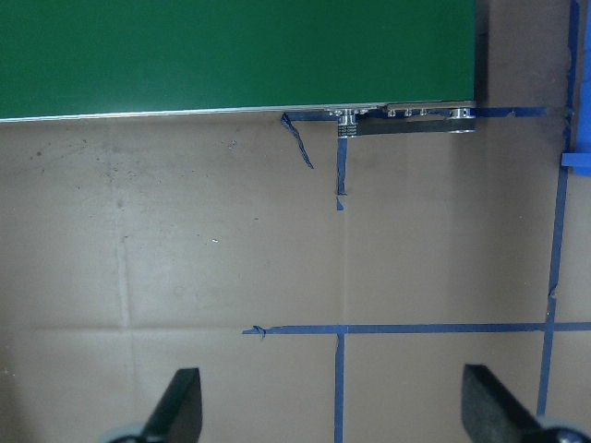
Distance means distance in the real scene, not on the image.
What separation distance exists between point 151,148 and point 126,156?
0.029m

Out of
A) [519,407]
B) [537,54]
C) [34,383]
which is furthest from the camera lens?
[34,383]

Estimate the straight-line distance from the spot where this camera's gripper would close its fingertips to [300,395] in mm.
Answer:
378

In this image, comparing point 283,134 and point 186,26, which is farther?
point 283,134

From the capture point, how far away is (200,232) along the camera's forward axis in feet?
1.570

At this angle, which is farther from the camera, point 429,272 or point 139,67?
point 429,272

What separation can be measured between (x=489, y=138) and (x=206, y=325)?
14.77 inches

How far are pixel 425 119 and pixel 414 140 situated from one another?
0.066 metres

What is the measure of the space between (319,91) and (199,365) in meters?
0.338

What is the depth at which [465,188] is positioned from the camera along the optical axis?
466mm

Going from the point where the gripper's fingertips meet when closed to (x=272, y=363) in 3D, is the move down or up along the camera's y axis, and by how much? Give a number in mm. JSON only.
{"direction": "down", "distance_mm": 108}

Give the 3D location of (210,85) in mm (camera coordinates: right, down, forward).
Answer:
(-78, -122, 383)

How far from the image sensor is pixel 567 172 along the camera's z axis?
0.461 m

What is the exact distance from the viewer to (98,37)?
1.248 feet

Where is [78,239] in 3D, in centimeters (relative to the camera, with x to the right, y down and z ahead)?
(-24.6, 2.0, 48.2)

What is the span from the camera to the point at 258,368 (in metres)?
0.504

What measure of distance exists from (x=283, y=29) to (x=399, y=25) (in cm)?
10.1

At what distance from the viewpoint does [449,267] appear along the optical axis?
48.0cm

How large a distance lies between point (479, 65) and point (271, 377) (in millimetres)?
413

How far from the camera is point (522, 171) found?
461 mm

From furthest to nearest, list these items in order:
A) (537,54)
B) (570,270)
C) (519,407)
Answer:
(570,270)
(537,54)
(519,407)

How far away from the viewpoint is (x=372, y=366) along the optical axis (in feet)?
1.642

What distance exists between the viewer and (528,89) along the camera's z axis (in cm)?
44.7

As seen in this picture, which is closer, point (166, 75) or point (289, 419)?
point (166, 75)

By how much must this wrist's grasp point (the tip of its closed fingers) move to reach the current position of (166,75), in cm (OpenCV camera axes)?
(-12.8, -18.8, 22.3)

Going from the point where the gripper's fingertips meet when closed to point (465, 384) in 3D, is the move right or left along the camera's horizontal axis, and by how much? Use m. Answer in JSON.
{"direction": "right", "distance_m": 0.044}

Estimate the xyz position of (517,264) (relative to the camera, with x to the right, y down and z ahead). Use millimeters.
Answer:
(245, 48, 478)
